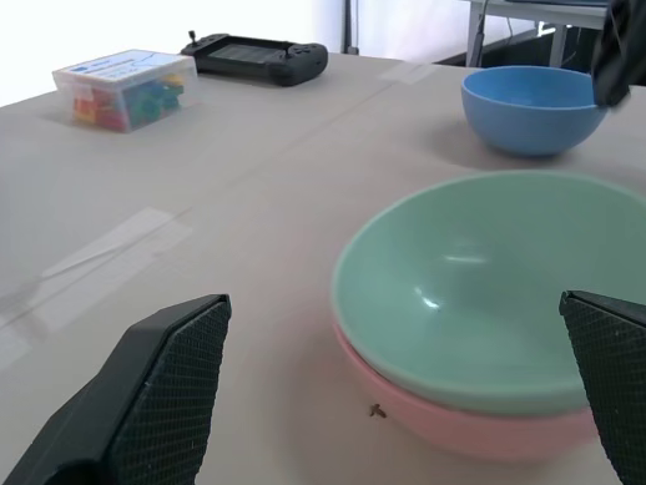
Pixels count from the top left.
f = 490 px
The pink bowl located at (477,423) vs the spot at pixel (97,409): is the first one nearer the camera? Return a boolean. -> False
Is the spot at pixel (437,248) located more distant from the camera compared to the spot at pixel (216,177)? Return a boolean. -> False
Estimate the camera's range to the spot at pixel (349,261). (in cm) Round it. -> 23
